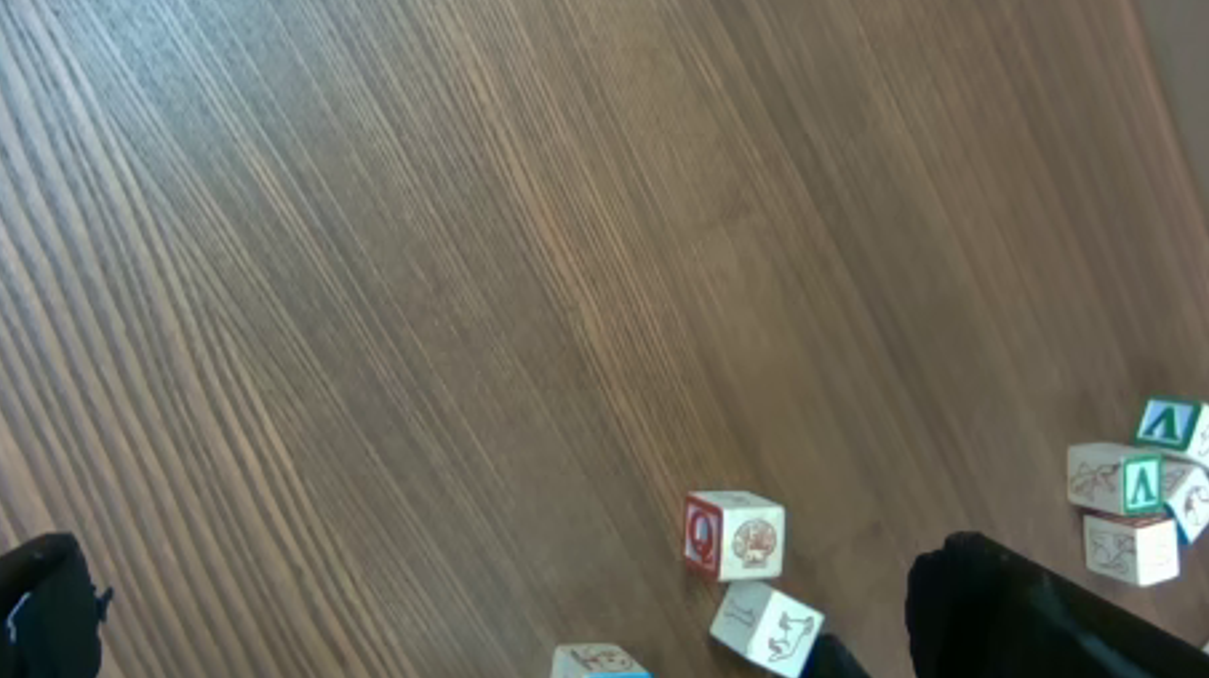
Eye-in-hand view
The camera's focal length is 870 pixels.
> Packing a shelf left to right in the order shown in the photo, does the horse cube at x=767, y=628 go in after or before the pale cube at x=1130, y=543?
before
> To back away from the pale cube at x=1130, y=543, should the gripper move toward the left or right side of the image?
left
